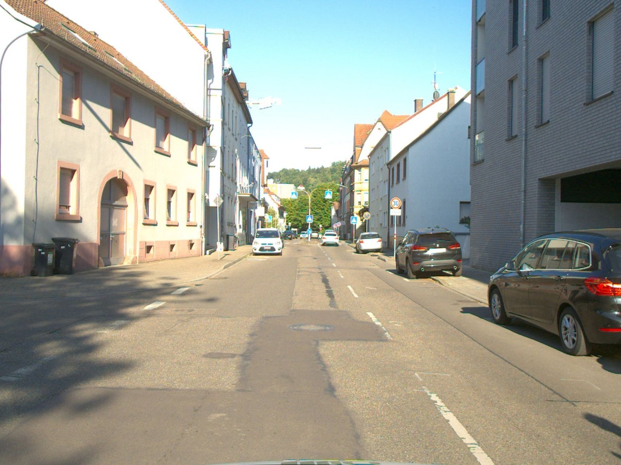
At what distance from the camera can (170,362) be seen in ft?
23.7

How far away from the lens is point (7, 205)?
17570 mm

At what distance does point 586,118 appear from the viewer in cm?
1604

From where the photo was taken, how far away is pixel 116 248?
2390cm

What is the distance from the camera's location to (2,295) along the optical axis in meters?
14.0

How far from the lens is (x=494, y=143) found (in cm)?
2357

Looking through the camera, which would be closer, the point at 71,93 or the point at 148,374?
the point at 148,374

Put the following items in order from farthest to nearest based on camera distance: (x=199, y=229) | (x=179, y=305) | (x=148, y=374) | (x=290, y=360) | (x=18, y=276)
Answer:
(x=199, y=229)
(x=18, y=276)
(x=179, y=305)
(x=290, y=360)
(x=148, y=374)

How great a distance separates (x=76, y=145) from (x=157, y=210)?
23.9 feet

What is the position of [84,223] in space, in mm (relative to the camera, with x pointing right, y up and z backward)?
(-7594, 288, -20916)

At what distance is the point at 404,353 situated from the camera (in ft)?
26.8

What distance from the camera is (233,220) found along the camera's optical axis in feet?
157

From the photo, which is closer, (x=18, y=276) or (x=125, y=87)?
(x=18, y=276)

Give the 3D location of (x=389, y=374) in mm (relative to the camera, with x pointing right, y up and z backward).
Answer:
(879, -1498, -6966)

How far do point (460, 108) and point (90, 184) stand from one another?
29671 millimetres

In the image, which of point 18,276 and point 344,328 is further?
point 18,276

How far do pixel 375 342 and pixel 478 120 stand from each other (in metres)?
19.4

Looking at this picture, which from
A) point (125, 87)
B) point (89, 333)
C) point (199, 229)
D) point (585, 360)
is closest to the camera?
point (585, 360)

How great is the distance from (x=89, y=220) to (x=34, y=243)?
11.2 feet

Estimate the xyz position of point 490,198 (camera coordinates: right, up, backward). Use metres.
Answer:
(6.83, 1.25, -23.89)

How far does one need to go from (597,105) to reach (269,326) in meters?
10.4

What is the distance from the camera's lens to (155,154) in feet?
87.6

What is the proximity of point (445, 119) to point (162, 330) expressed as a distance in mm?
37364
